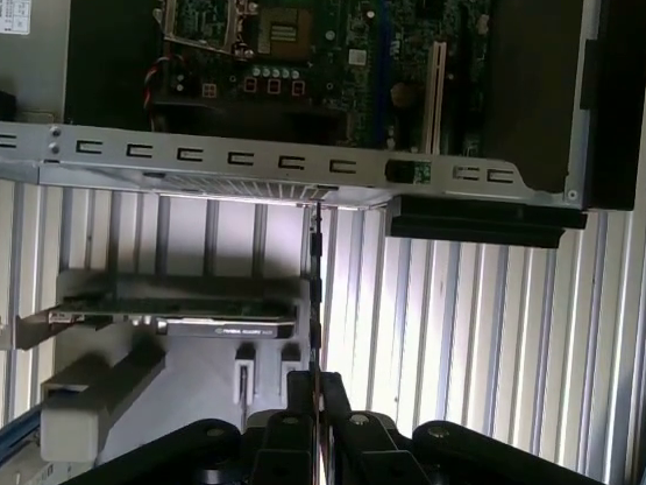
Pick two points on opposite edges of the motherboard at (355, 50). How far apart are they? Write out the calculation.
True size: about 24.5 cm
Edges: (160, 38), (485, 58)
Size in pixels = sqrt((485 - 160)^2 + (58 - 38)^2) = 326 px
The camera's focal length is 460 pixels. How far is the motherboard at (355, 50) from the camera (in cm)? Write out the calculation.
Depth = focal length * true size / size in pixels = 460 * 24.5 / 326 = 34.6 cm
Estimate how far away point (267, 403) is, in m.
0.37
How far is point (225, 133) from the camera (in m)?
0.22
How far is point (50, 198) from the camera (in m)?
0.37
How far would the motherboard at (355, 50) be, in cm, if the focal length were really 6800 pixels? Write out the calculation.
Depth = focal length * true size / size in pixels = 6800 * 24.5 / 326 = 511.0 cm
